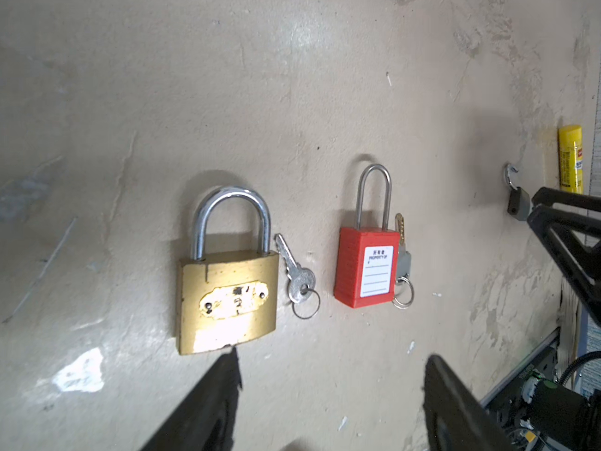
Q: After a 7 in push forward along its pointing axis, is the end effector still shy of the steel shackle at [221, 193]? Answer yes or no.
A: no
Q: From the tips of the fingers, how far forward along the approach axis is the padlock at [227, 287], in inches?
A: Looks like 2.0 in.
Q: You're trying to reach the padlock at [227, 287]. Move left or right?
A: Hmm, left.
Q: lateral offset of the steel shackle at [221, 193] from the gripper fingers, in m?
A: Maybe 0.050 m to the left.
